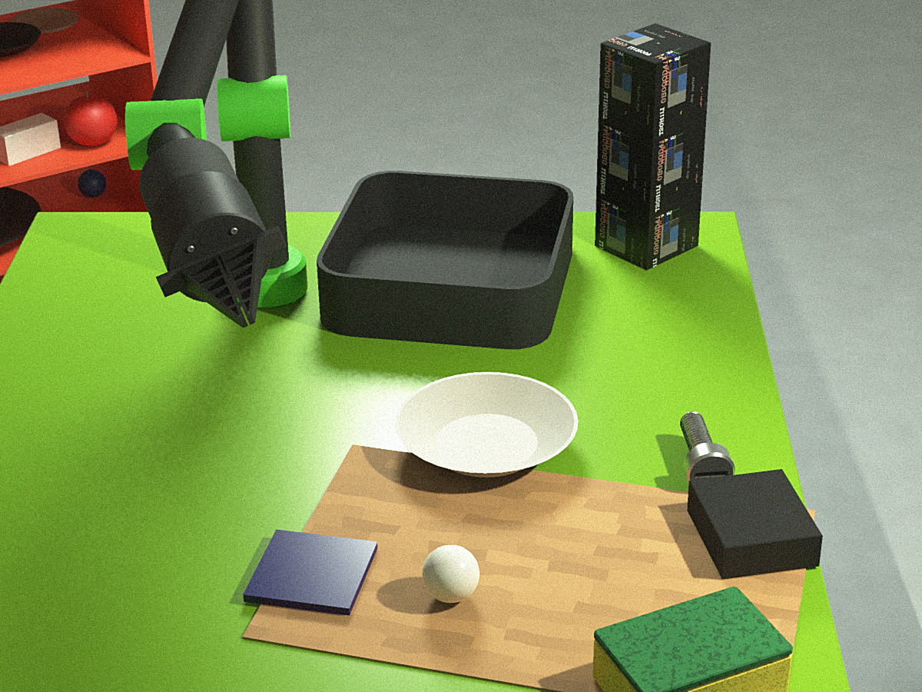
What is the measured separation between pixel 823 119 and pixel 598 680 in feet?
8.308

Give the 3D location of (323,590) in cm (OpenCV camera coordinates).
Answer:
(-9.8, 17.4, 124.5)

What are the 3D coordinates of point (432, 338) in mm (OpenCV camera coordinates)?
(-26, -6, 1552)

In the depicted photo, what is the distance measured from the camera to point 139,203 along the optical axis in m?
2.622

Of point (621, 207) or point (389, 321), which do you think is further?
point (621, 207)

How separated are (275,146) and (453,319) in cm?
22.1

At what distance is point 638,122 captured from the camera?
1.600m

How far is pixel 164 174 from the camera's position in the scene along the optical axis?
1328 mm

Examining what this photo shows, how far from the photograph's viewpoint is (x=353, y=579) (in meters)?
1.255

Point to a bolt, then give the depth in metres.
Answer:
(703, 450), 1.335 metres

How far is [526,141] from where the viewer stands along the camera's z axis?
344.8 centimetres

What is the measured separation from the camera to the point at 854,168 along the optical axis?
3.320 meters

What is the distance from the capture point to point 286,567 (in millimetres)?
1268

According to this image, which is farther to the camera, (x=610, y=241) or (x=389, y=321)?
(x=610, y=241)

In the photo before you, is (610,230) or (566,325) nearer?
(566,325)

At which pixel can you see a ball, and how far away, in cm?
(450,573), 121.7 cm

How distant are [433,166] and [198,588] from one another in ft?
7.083

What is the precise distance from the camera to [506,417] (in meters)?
1.439

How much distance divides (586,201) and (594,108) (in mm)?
436
